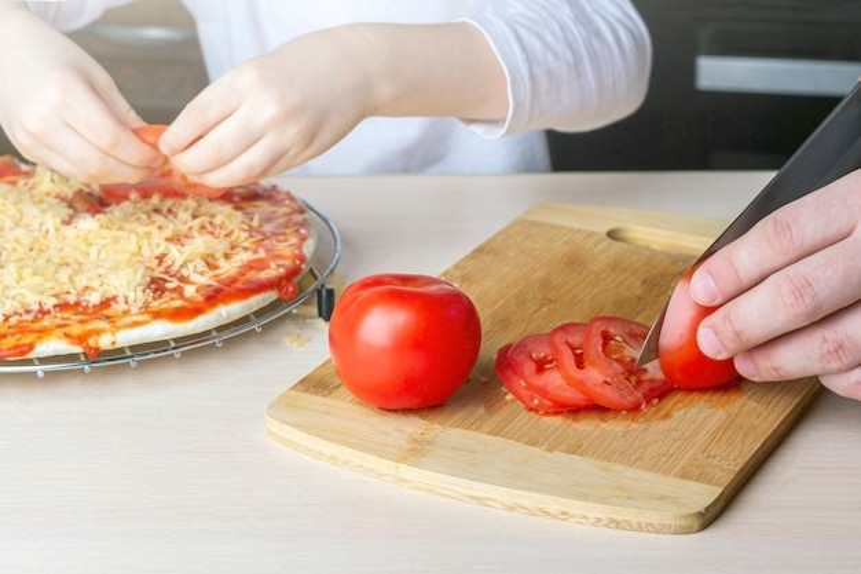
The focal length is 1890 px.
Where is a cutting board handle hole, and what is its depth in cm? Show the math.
Position in the image: (659, 238)
Edges: (607, 231), (710, 244)
Size in the image = sqrt((710 - 607)^2 + (244 - 231)^2) = 104 px
Actual size: about 6.5 cm
Distance = focal length * actual size / size in the image = 1890 * 6.5 / 104 = 118.1 cm
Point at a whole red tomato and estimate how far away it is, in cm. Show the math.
Position in the image: (403, 340)
Edges: (329, 339), (480, 340)
Size in the image = sqrt((480 - 329)^2 + (340 - 339)^2) = 151 px
Actual size: about 7.3 cm
Distance = focal length * actual size / size in the image = 1890 * 7.3 / 151 = 91.4 cm
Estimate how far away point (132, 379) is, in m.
0.983
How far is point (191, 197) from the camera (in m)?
1.147
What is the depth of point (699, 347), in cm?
93.3
